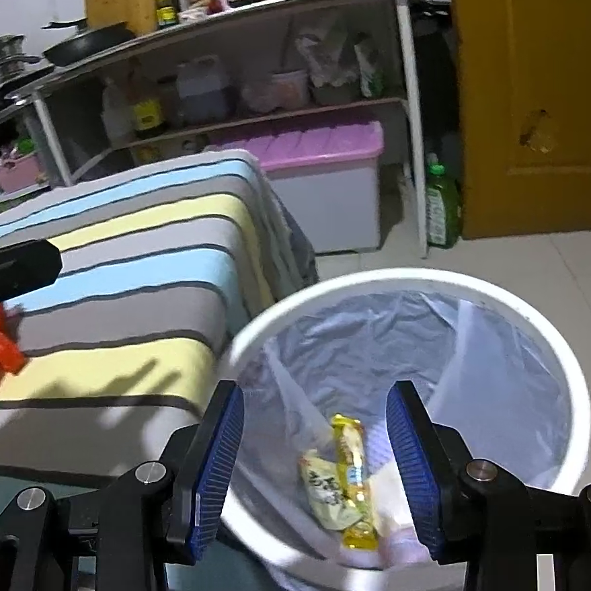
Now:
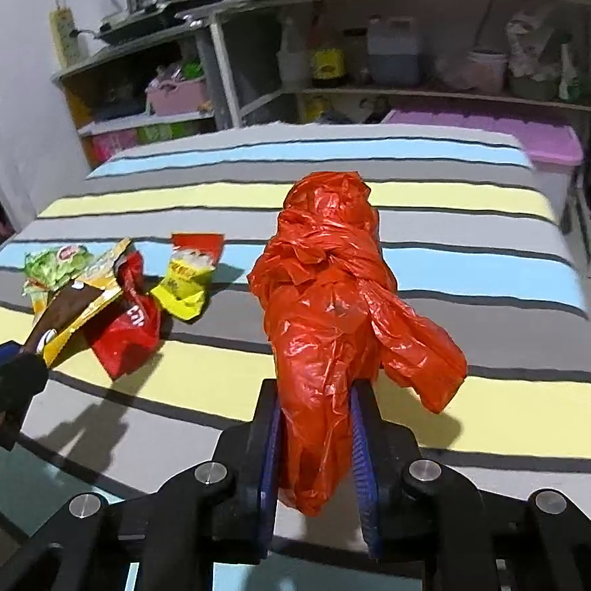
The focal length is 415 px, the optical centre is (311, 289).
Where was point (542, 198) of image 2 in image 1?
[229, 198]
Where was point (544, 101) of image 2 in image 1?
[349, 103]
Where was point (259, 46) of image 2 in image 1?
[85, 110]
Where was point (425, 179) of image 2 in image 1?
[138, 209]
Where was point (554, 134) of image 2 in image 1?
[357, 132]
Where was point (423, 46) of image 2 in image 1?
[229, 78]
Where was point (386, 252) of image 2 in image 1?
[77, 276]
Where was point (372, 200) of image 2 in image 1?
[93, 237]
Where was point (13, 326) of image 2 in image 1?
out of view
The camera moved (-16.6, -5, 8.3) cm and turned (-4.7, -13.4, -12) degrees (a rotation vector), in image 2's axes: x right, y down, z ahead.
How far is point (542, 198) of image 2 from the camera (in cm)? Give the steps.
In image 1: (229, 198)
Lens distortion: too large to triangulate
Depth ≈ 31.4 cm
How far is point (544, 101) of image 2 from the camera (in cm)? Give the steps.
In image 1: (349, 103)
Lens distortion: too large to triangulate
Depth ≈ 92.6 cm
